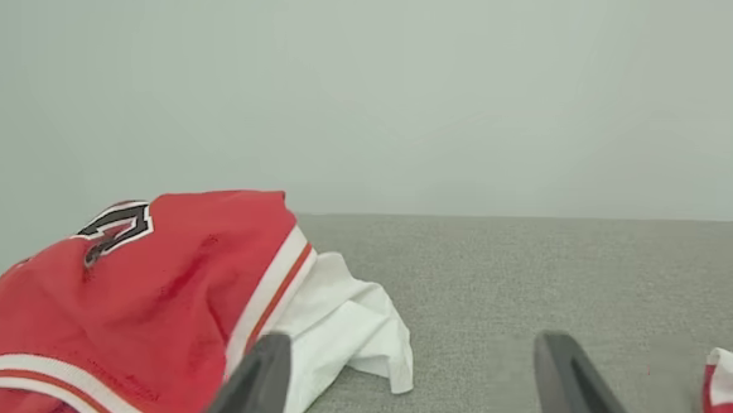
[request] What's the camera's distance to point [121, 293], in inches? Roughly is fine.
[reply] ~10 in
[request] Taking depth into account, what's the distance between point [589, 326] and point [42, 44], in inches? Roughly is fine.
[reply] ~24 in
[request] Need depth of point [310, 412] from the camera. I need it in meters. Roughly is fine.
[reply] ~0.27 m
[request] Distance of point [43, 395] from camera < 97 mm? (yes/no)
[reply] no
